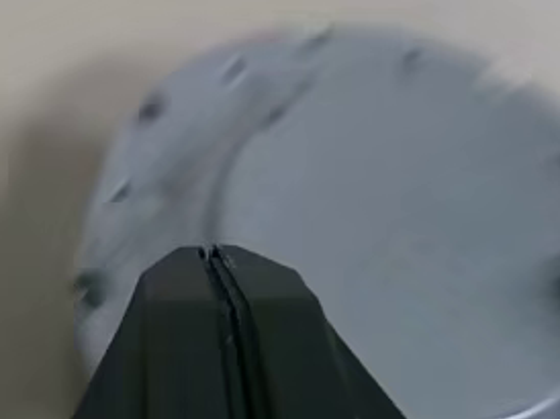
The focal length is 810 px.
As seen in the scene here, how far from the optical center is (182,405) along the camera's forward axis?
0.06 meters

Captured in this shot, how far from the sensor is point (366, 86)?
135mm

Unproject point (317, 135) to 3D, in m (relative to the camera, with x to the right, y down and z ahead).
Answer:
(0.005, -0.011, 0.127)

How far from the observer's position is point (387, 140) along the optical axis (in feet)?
0.43

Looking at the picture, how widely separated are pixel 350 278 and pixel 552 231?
0.04 m

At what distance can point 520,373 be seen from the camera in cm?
11.9

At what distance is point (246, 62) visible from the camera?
13.5 cm

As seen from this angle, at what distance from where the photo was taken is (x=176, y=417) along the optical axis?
63 millimetres

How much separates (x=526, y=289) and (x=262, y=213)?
0.04 meters

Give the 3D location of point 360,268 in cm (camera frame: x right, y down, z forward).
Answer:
(1.1, 0.8, 11.7)

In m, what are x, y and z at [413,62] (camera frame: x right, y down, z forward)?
(0.022, -0.025, 0.141)

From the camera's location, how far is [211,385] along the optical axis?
0.07 meters

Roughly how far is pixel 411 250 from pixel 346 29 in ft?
0.14

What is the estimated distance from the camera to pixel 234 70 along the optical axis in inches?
5.23

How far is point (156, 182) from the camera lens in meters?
0.12

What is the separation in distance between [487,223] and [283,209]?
1.27 inches

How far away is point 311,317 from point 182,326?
12 mm
